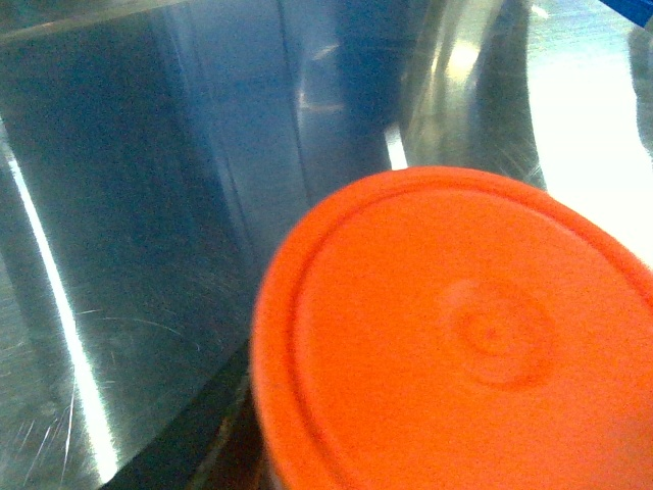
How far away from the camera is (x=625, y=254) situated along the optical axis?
6.6 cm

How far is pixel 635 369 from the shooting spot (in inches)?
2.35

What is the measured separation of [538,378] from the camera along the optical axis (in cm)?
6.0

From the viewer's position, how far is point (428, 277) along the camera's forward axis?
0.205 ft

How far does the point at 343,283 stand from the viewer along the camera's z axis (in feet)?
0.201

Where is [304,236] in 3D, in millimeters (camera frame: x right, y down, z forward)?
(-5, -3, 63)

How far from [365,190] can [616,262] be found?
1.64 inches

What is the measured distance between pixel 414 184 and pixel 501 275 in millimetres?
20

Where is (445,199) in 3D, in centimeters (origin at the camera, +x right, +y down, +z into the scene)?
(1.8, -0.9, 6.7)

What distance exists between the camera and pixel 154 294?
0.184 meters

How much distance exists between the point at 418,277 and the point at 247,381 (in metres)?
0.033

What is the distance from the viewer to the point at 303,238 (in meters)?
0.063

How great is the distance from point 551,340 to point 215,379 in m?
0.055

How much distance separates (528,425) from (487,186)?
37 millimetres

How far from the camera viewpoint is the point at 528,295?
6.3 centimetres

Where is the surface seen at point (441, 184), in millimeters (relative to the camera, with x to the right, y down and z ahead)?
(18, -12, 68)

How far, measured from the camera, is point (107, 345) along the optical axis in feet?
0.553
